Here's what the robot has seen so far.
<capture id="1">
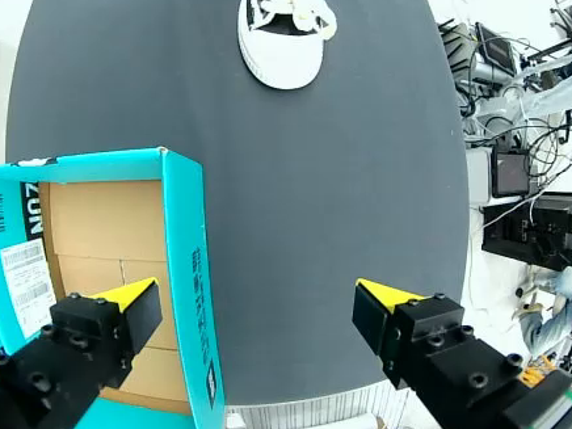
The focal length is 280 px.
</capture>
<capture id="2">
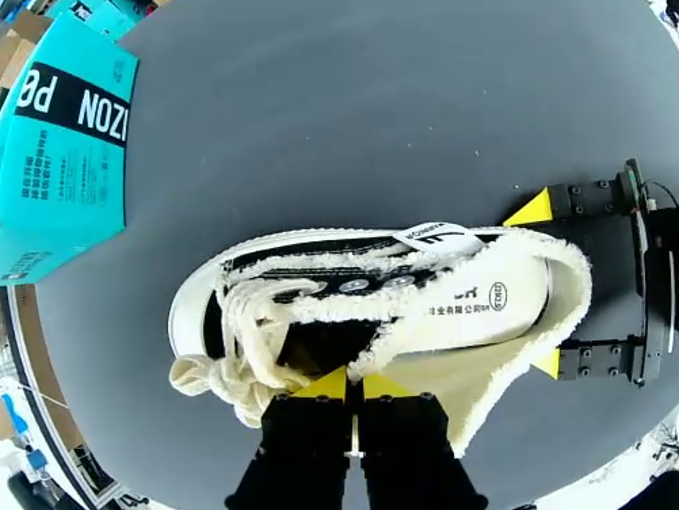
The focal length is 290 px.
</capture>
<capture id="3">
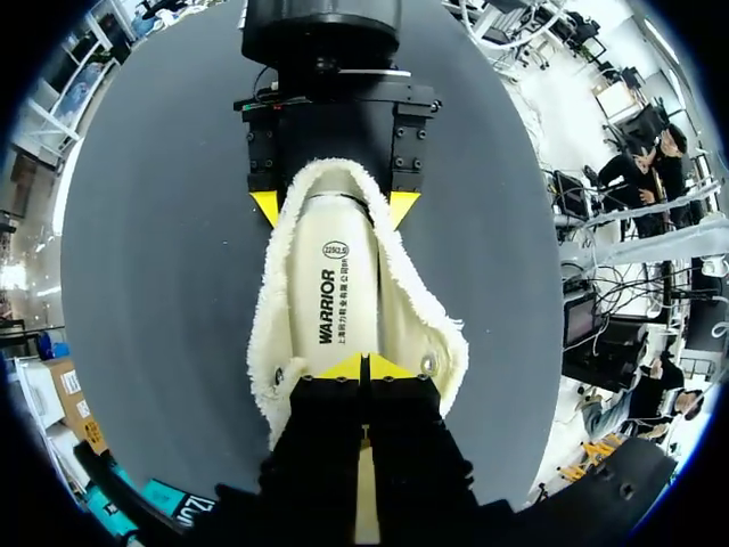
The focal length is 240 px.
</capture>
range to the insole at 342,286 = 5.9 inches
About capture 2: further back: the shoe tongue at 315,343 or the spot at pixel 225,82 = the spot at pixel 225,82
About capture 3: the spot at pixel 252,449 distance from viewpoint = 6.4 inches
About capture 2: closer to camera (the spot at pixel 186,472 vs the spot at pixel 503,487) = the spot at pixel 503,487
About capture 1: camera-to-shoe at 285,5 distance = 8.8 inches
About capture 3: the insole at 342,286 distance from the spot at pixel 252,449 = 7.4 inches
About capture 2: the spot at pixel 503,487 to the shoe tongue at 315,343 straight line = 9.4 inches
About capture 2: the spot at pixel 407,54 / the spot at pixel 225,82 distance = 5.9 inches
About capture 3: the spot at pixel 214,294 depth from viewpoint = 6.6 inches
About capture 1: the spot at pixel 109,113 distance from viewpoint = 10.9 inches
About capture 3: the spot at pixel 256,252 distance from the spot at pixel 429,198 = 5.8 inches
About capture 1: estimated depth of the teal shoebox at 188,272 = 8.2 inches
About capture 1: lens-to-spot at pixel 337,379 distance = 14.1 inches
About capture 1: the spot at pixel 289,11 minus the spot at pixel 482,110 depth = -29.5 inches
